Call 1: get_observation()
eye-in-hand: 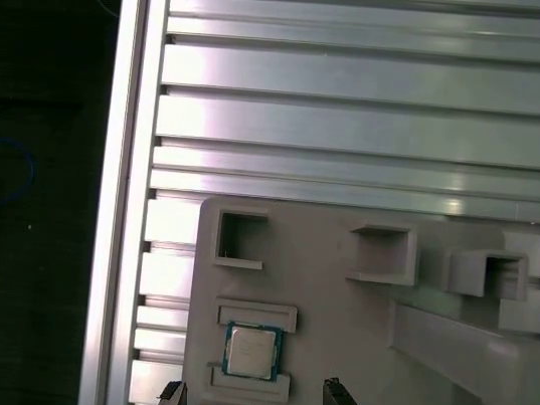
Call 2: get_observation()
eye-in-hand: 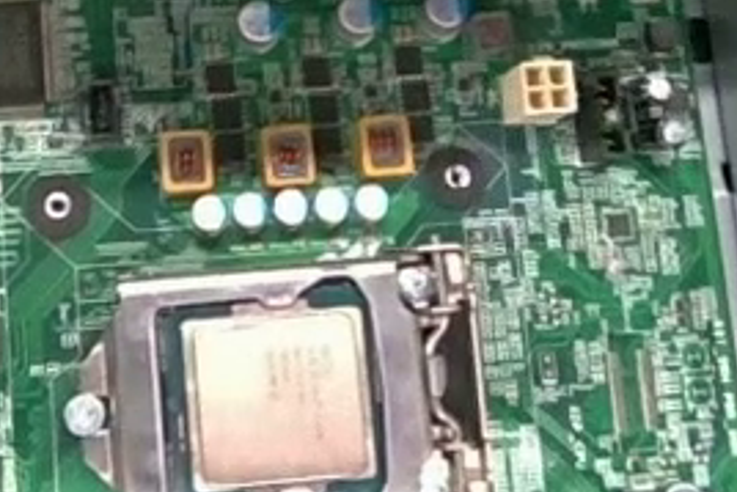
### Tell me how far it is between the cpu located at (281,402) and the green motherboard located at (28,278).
5.1 centimeters

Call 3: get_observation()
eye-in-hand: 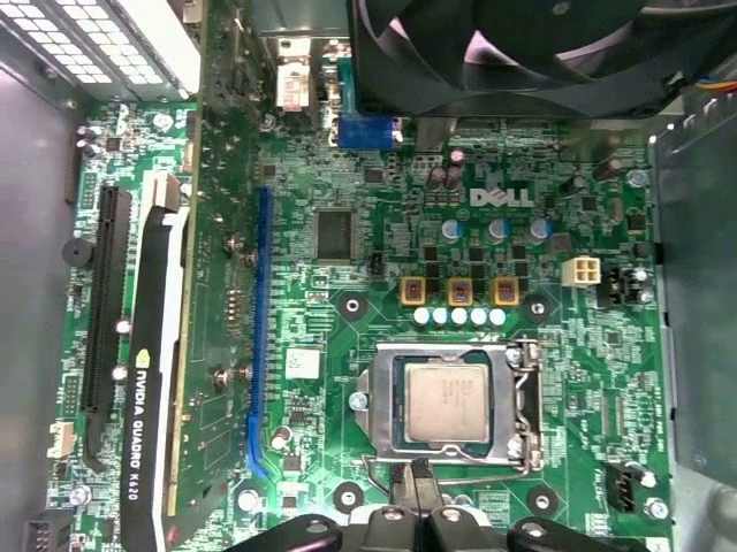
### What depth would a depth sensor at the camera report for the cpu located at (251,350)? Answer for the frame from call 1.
26.9 centimeters

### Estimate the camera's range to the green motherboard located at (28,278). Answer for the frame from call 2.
19.9 centimeters

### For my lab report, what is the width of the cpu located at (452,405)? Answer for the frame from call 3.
3.2 centimeters

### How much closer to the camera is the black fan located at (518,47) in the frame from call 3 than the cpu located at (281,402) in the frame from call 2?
8.3 centimeters

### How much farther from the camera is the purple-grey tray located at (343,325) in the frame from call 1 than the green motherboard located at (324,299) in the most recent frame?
9.5 centimeters

